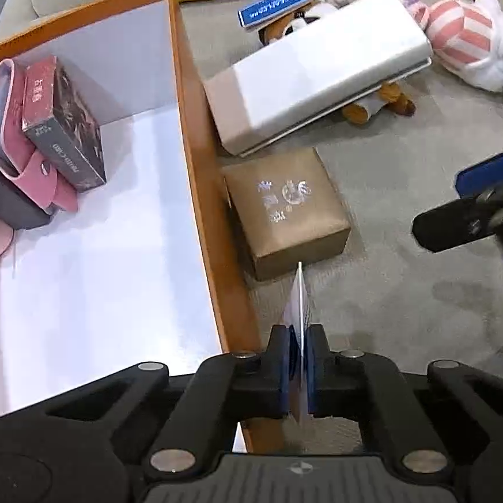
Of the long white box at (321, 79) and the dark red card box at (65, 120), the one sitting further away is the long white box.
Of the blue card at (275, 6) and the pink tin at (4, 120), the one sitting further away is the blue card.
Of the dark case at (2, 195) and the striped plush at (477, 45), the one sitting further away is the striped plush.
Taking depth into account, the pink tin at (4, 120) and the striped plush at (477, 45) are 339 millimetres apart.
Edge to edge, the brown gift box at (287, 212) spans 61 millimetres.
